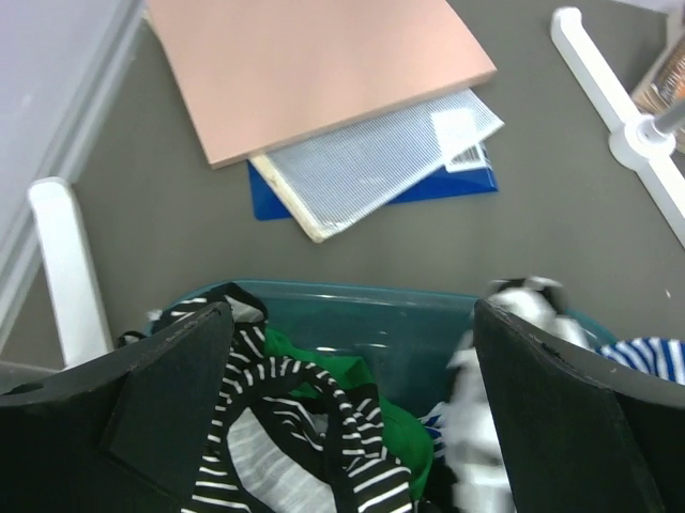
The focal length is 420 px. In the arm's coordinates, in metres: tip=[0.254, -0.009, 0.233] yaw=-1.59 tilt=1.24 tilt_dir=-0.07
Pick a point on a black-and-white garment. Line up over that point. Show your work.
Black-and-white garment: at (282, 451)
Spot straight below the gripper: (321, 362)
Gap right in the image ~ -0.024 m
Gap up in the image ~ -0.056 m
Image right, in the arm's axes = (cos(yaw), sin(yaw)) = (cos(-1.59), sin(-1.59)) = (-0.019, -1.000)
Image up, in the arm's axes = (-sin(yaw), cos(yaw)) = (1.000, -0.019)
Move = gap right * image right + gap up * image up = -0.024 * (-0.019, -1.000) + (-0.056) * (1.000, -0.019) = (-0.056, 0.025) m
New position = tip + move = (0.254, -0.009) + (-0.056, 0.025) = (0.198, 0.016) m
Length of the move = sqrt((-0.056)**2 + 0.025**2) = 0.061 m
Lined up already (within 0.02 m)? 0.061 >= 0.02, so no
